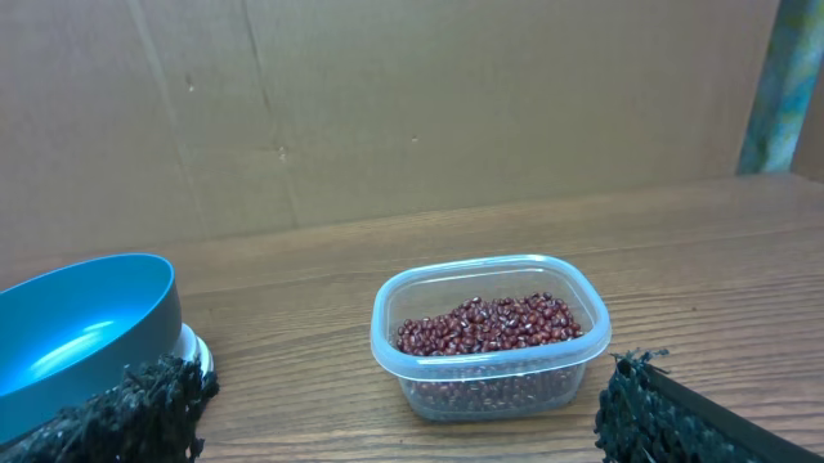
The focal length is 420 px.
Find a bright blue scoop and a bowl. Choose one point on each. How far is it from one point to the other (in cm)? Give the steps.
Bright blue scoop: at (90, 317), depth: about 37.3 cm
Bowl: at (513, 383), depth: about 26.4 cm
Gap in the image plane: about 35.3 cm
Depth gap = 37.3 - 26.4 = 10.9 cm
Total distance = sqrt(gap in the image plane^2 + depth gap^2) = sqrt(35.3^2 + 10.9^2) = 36.9 cm
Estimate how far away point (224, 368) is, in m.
0.377
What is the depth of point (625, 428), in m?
0.088
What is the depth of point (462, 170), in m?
0.617
